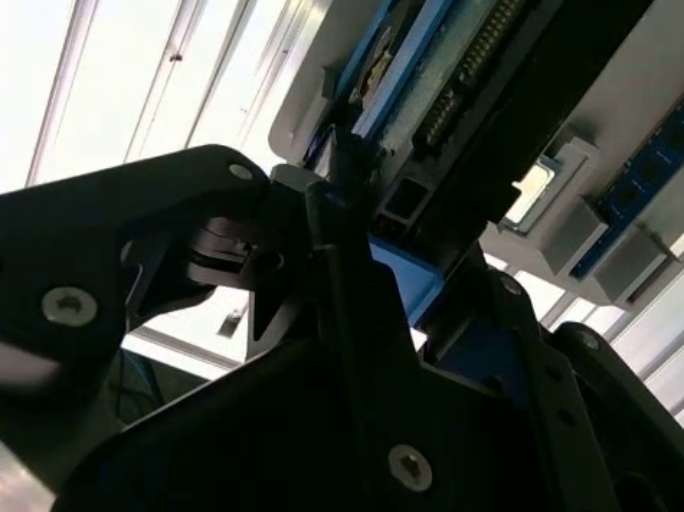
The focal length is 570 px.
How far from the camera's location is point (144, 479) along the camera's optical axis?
6.2cm

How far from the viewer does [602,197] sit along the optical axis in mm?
270

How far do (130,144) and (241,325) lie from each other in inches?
4.72

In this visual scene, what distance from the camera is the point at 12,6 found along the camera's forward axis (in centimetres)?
23.6

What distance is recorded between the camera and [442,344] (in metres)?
0.128

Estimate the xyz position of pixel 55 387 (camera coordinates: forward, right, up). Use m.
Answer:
(0.067, -0.033, -0.015)

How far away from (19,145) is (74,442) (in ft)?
0.822

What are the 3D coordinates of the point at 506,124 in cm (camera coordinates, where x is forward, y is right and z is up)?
(10.5, 3.1, 2.5)

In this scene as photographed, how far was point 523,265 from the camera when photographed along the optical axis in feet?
0.971

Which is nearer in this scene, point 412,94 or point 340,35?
point 412,94

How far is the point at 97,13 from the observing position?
238 mm

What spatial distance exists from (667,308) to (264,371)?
0.310m

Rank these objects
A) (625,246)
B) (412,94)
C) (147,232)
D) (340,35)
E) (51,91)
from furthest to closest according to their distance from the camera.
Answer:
(625,246)
(51,91)
(340,35)
(412,94)
(147,232)

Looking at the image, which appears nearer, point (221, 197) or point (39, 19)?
point (221, 197)

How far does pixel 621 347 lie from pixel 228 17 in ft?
0.927

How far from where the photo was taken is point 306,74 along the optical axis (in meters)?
0.243

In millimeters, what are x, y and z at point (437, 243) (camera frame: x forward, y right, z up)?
(120, 20, 3)

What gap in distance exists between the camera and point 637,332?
33.2 cm

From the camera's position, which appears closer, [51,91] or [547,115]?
[547,115]

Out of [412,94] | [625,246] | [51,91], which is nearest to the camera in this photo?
[412,94]

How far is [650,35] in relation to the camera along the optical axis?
0.759 feet

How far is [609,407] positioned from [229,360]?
267 millimetres
